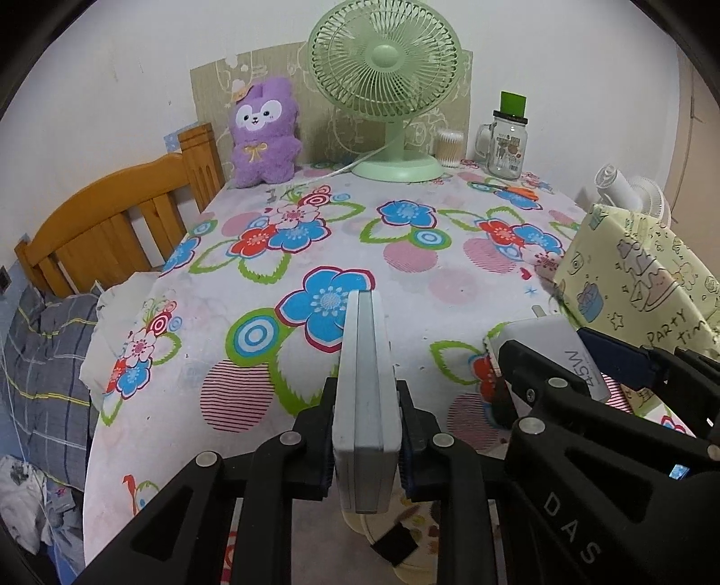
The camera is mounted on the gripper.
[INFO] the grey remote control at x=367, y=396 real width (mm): 19
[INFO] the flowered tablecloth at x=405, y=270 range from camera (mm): 250
